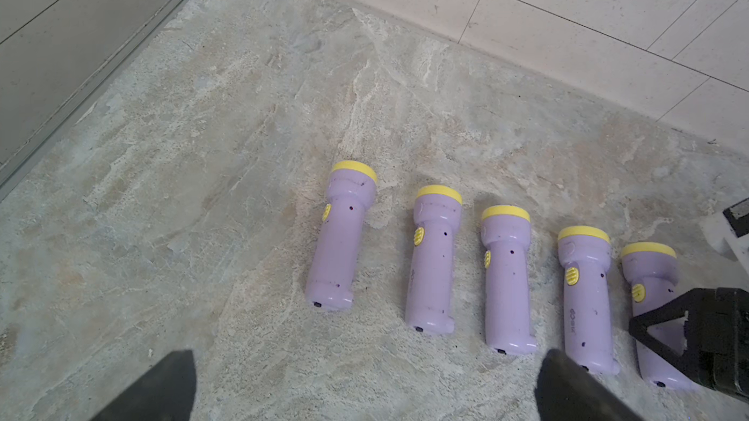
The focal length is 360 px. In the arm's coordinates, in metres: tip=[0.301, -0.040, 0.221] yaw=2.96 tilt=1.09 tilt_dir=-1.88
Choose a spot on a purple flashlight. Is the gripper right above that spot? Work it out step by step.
Purple flashlight: pixel (353, 177)
Going straight down, the gripper lands at: (300, 402)
Error right in the image ≈ 0.027 m
Error up in the image ≈ 0.157 m
Image right, in the arm's axes = (cos(yaw), sin(yaw)) = (cos(2.96), sin(2.96)) = (-0.984, 0.181)
Image up, in the arm's axes = (-sin(yaw), cos(yaw)) = (-0.181, -0.984)
Move = error right · image right + error up · image up = 0.027 · (-0.984, 0.181) + 0.157 · (-0.181, -0.984) = (-0.055, -0.150) m
Target = tip + move = (0.301, -0.040) + (-0.055, -0.150) = (0.246, -0.190) m
Distance to move = √((-0.055)² + (-0.150)²) = 0.160 m
Lined up (within 0.02 m)? 0.160 ≥ 0.02, so no
